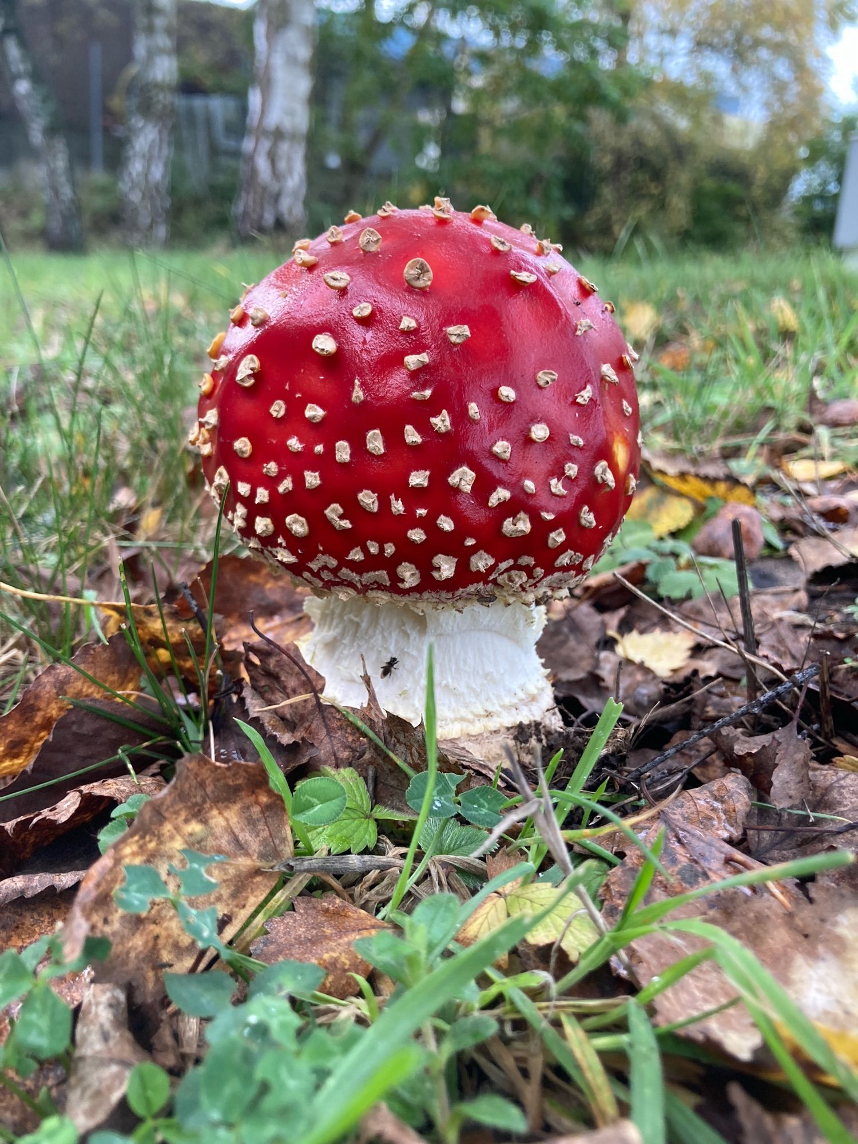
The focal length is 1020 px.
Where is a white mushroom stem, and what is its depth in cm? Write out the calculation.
Pixel: (463, 659)
Edges: (305, 638), (545, 679)
Apparent size = sqrt((545 - 305)**2 + (679 - 638)**2) = 243 px
Real size ~ 5.1 cm
Depth = focal length * real size / apparent size = 1020 * 5.1 / 243 = 21.4 cm
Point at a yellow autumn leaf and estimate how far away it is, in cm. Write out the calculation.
Pixel: (706, 487)
Edges: (652, 476), (755, 496)
Apparent size = sqrt((755 - 652)**2 + (496 - 476)**2) = 105 px
Real size ~ 3.0 cm
Depth = focal length * real size / apparent size = 1020 * 3.0 / 105 = 29.1 cm
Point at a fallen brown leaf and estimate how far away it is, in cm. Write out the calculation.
Pixel: (160, 842)
Edges: (96, 977), (263, 769)
Apparent size = sqrt((263 - 96)**2 + (977 - 769)**2) = 267 px
Real size ~ 4.0 cm
Depth = focal length * real size / apparent size = 1020 * 4.0 / 267 = 15.3 cm
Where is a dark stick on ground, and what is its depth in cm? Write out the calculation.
Pixel: (726, 721)
Edges: (626, 778), (818, 668)
Apparent size = sqrt((818 - 626)**2 + (778 - 668)**2) = 221 px
Real size ~ 3.9 cm
Depth = focal length * real size / apparent size = 1020 * 3.9 / 221 = 18.0 cm
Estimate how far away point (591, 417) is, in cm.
18.2
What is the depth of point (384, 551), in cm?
17.8
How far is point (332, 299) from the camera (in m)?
0.18
